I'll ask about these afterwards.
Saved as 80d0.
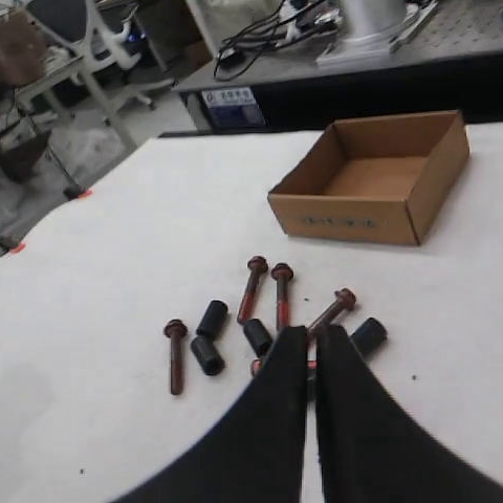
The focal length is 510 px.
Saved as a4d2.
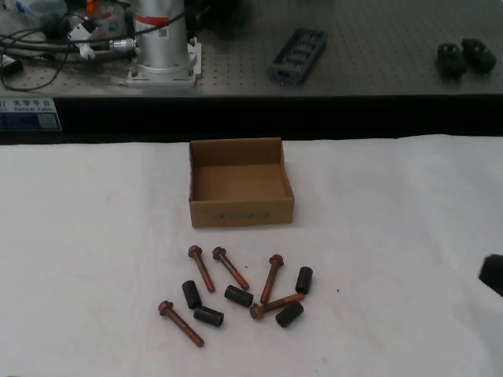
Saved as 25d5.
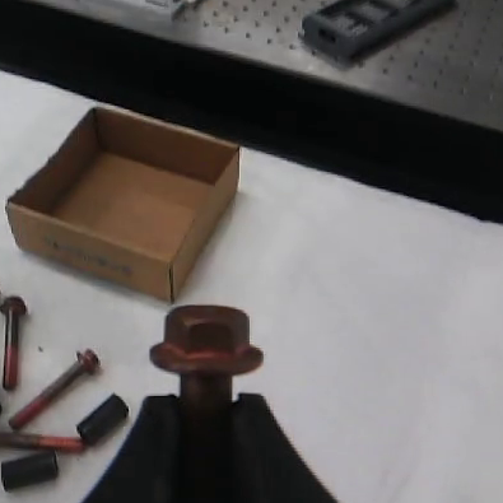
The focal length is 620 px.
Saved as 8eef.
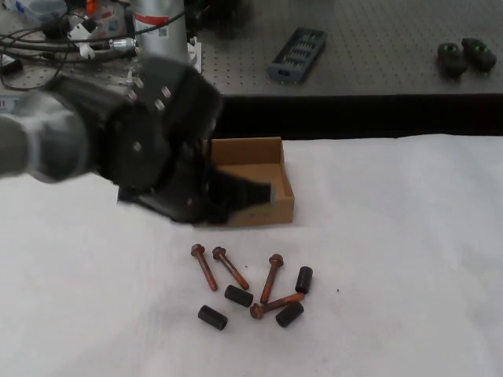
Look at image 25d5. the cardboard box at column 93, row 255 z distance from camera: 50.0 centimetres
